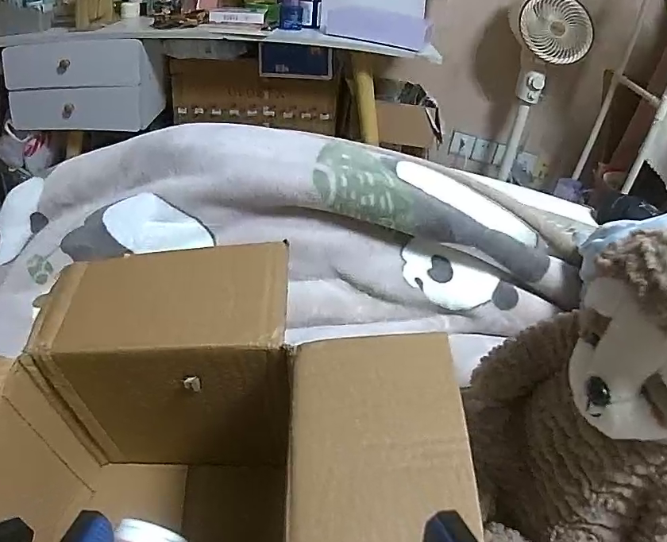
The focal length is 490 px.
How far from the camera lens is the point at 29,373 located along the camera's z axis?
0.253 metres

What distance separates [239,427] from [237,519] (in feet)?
0.238

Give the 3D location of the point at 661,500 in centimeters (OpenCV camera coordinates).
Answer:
(22.5, 13.2, 24.5)

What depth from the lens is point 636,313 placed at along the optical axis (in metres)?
0.234

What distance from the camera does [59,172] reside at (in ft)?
1.834

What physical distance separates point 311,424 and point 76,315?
17.0 cm

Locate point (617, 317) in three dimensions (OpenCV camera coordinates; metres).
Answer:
(0.162, 0.017, 0.245)

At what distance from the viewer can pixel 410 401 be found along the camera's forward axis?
226 mm

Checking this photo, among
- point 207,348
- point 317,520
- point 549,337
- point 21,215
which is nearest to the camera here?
point 317,520

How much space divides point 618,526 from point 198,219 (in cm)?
52.4

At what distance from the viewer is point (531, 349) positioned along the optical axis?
1.193 ft

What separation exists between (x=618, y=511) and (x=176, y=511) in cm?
32.1

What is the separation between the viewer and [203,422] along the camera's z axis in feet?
0.993

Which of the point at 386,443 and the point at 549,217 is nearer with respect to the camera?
the point at 386,443

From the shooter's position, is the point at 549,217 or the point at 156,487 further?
the point at 549,217

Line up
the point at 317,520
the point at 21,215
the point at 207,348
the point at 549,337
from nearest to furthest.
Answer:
1. the point at 317,520
2. the point at 207,348
3. the point at 549,337
4. the point at 21,215

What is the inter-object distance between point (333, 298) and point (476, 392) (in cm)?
21.9

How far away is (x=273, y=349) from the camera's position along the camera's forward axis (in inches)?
10.16

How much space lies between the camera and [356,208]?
0.568 m

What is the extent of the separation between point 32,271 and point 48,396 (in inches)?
11.06

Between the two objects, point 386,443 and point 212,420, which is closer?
point 386,443

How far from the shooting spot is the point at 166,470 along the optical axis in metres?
0.339

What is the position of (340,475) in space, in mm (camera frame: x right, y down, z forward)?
(4, 88, 200)
